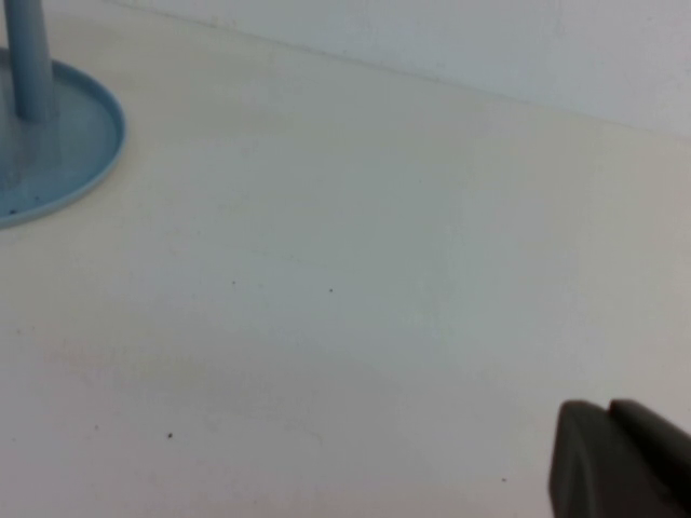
[request] Looking at this photo, what's the depth of the spot at pixel (x=427, y=334)?
[reply] 33 cm.
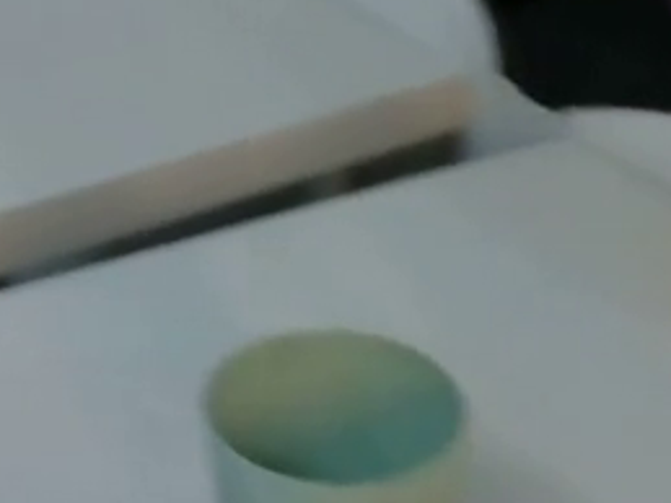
[request] Looking at this photo, what's the depth of the spot at pixel (x=117, y=475)?
[reply] 56 cm.
